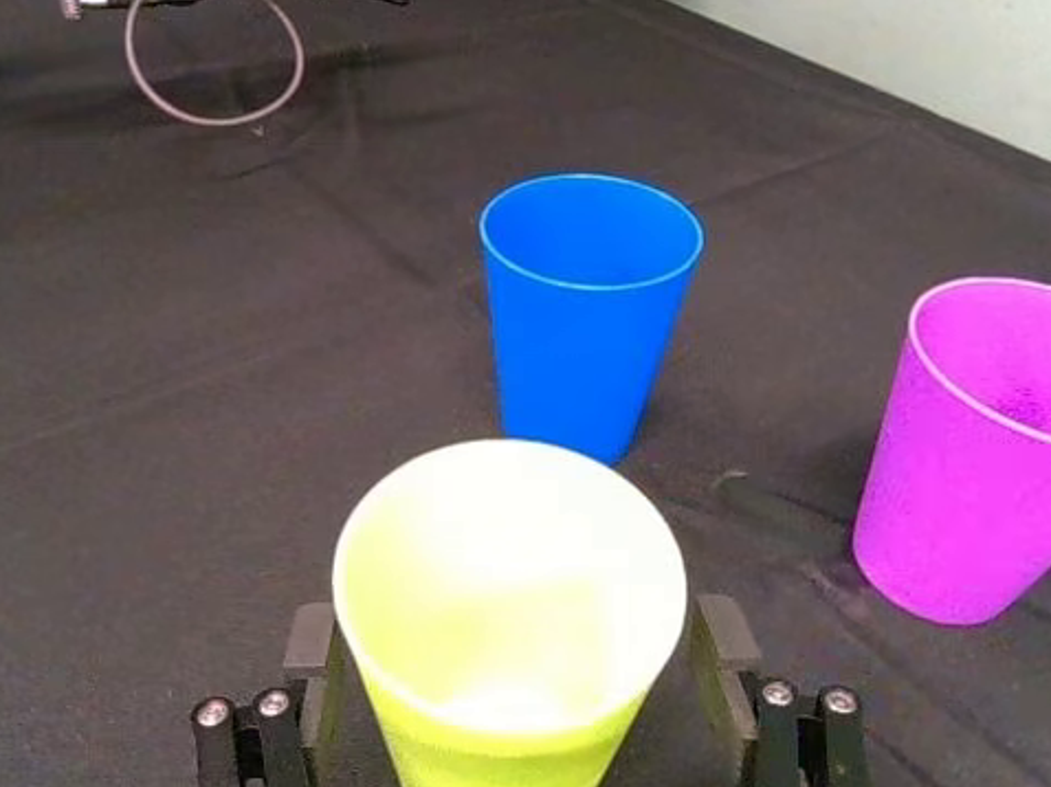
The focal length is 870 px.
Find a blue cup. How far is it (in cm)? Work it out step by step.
Pixel: (590, 306)
Edge pixels: (486, 283), (669, 336)
Span in the image = √((669 - 486)² + (336 - 283)²) = 191 px
Actual span ≈ 5.5 cm
Depth = focal length × actual span / span in the image = 870 × 5.5 / 191 = 25.1 cm
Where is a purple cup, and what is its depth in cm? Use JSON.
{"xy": [1003, 449], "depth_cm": 19.3}
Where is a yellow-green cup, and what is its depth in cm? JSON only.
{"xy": [509, 627], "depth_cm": 18.5}
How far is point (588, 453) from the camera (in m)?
0.279
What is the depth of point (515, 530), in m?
0.177
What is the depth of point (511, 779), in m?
0.150
